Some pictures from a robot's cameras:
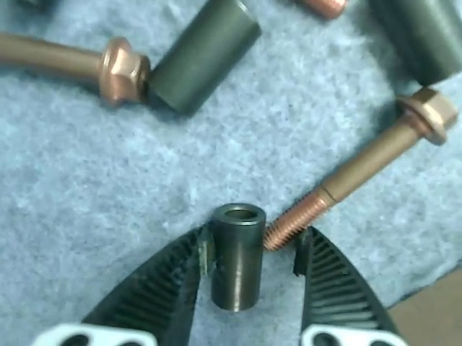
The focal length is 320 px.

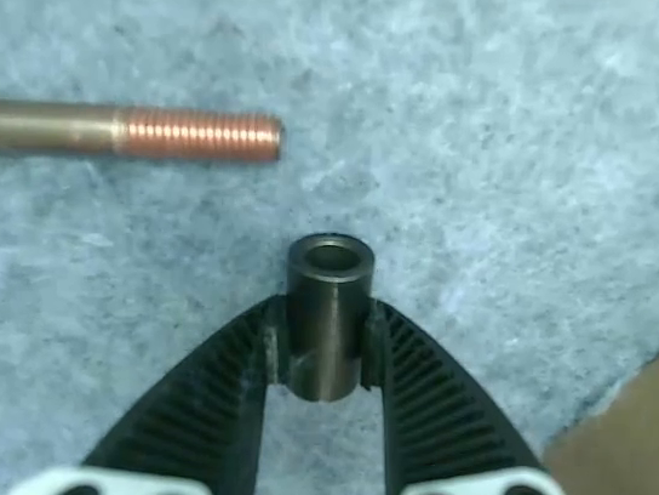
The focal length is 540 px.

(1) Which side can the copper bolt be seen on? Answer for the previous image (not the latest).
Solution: right
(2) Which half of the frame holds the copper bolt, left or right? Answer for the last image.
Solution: left
